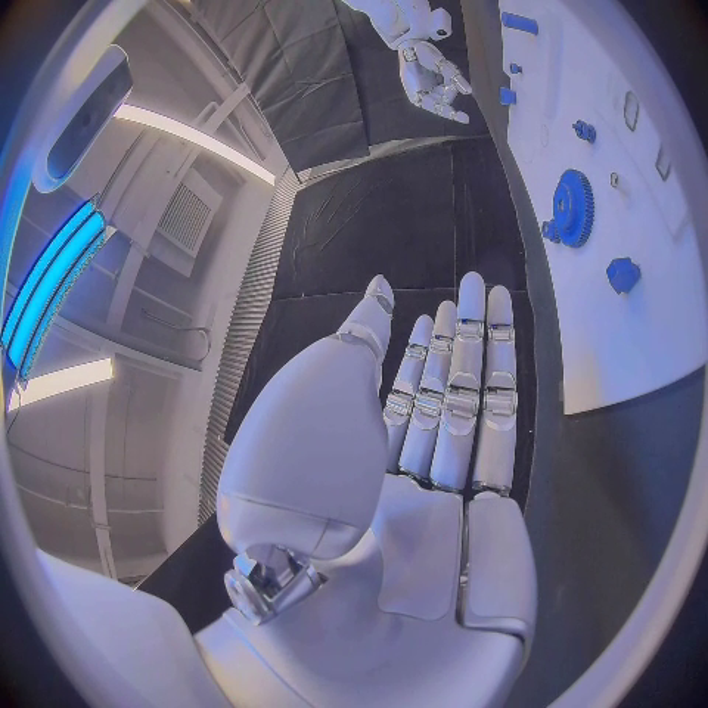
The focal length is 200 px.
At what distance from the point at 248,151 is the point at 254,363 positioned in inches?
91.22

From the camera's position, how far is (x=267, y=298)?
1.237 meters

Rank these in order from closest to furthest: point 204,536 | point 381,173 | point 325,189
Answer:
point 204,536 < point 381,173 < point 325,189

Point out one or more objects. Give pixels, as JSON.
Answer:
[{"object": "gear", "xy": [571, 205]}]

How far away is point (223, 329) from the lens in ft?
4.723

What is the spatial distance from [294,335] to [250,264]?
930 millimetres

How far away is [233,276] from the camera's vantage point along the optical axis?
1574 millimetres

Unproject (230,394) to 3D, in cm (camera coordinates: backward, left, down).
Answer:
(-121.3, 88.0, 20.3)

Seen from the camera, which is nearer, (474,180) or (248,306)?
(474,180)

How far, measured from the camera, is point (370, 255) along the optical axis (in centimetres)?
89.2

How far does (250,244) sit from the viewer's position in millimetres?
1609

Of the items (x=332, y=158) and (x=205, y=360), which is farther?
(x=205, y=360)

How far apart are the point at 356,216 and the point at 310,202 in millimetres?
479

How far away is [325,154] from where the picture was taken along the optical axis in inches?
42.57

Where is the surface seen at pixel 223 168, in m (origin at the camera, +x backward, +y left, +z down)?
(-1.651, 1.595, -1.798)

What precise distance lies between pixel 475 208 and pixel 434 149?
1.546 ft

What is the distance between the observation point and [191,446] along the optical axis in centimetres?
128.2

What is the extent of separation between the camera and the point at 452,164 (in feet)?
2.537
